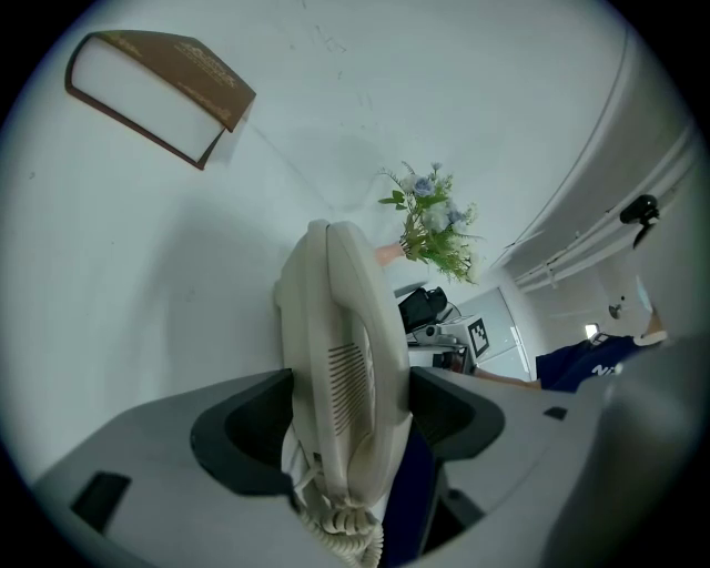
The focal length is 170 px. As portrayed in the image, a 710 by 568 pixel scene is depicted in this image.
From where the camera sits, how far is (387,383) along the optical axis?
0.237ft

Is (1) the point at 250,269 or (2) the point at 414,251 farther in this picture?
(2) the point at 414,251

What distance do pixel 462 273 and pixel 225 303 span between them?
0.459 metres

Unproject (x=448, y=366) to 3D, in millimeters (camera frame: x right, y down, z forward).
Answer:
(126, 111, 193)

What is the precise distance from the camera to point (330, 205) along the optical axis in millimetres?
459

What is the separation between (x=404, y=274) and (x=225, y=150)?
1219 mm

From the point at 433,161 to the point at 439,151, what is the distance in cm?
3.5

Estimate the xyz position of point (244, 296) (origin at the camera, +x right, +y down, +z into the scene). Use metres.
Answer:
(-0.084, 0.010, 0.116)

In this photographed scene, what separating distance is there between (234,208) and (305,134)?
259mm

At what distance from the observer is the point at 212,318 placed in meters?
0.085

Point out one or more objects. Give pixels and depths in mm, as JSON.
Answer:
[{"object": "handset", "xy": [383, 338], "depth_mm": 77}]

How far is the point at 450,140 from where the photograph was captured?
1.070 ft

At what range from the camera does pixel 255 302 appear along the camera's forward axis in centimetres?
12.5

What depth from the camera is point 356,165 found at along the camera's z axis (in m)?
0.362

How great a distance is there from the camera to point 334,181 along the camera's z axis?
1.275ft

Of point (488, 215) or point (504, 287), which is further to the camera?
point (504, 287)

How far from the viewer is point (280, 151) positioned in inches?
10.92

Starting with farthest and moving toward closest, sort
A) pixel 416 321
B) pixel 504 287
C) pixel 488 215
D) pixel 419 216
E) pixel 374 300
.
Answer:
1. pixel 504 287
2. pixel 416 321
3. pixel 488 215
4. pixel 419 216
5. pixel 374 300
